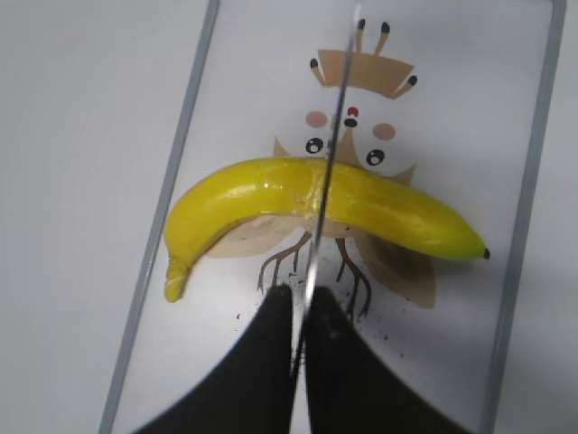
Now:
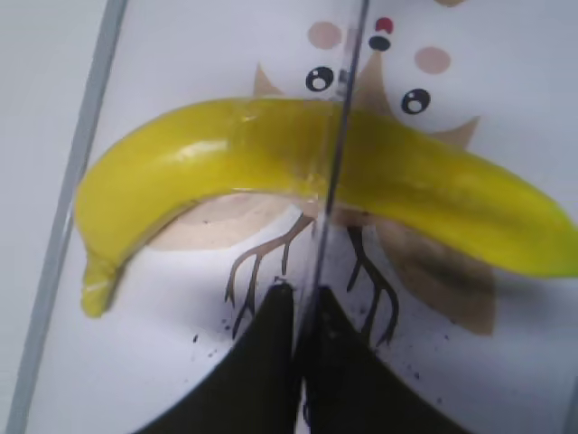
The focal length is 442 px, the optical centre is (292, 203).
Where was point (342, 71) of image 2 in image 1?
[329, 141]
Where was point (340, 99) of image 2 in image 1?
[327, 158]
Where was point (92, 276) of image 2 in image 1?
[173, 273]
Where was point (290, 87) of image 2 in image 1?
[296, 151]
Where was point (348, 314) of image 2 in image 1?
[337, 296]
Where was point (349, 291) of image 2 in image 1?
[338, 281]
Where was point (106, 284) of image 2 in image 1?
[181, 278]
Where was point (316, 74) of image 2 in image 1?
[312, 143]
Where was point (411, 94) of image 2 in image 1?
[372, 153]
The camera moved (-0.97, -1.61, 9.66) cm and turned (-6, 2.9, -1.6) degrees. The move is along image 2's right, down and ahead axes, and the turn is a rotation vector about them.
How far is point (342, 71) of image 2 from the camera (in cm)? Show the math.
In image 1: (329, 141)
Lens distortion: small
Corrected for the turn = (329, 141) rotated by (6, -2.9, 1.6) degrees = (309, 94)
Parallax in x = 309 - 342 = -33 px
Pixels from centre = 309 - 292 = 17 px
Depth = (focal length × move right - pixels from centre × move ahead) / parallax = (442 × (-0.97) - 17 × 9.66) / (-33) = (-428.74 - 164.22) / (-33) = -592.96 / (-33) = 18.0 cm
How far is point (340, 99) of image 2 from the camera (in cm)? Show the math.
In image 1: (327, 158)
Lens distortion: small
Corrected for the turn = (327, 158) rotated by (6, -2.9, 1.6) degrees = (307, 111)
Parallax in x = 307 - 340 = -33 px
Pixels from centre = 307 - 292 = 15 px
Depth = (focal length × move right - pixels from centre × move ahead) / parallax = (442 × (-0.97) - 15 × 9.66) / (-33) = (-428.74 - 144.9) / (-33) = -573.64 / (-33) = 17.4 cm
